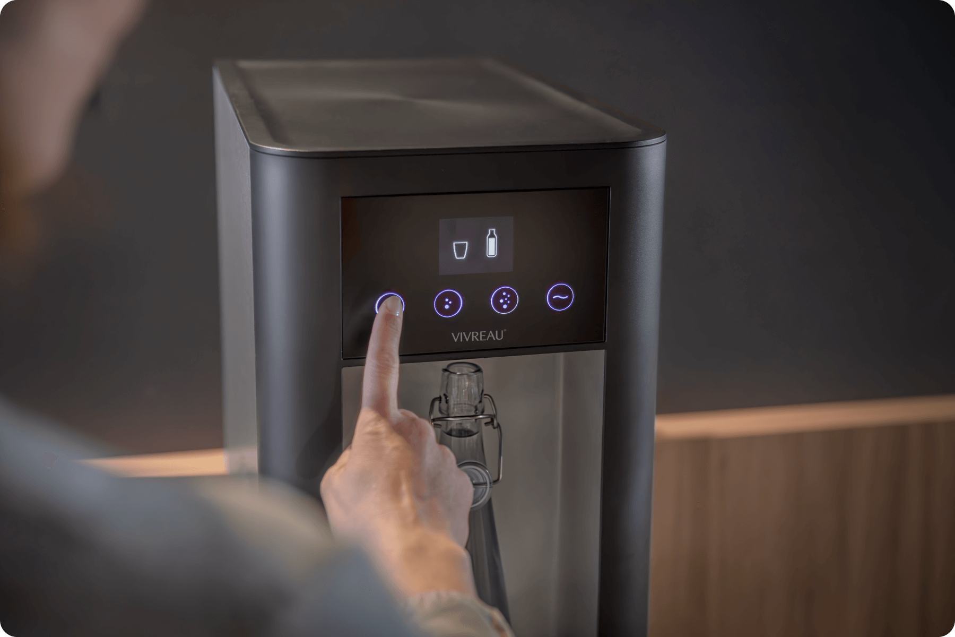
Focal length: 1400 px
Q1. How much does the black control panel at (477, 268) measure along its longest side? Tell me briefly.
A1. About 17.5 centimeters.

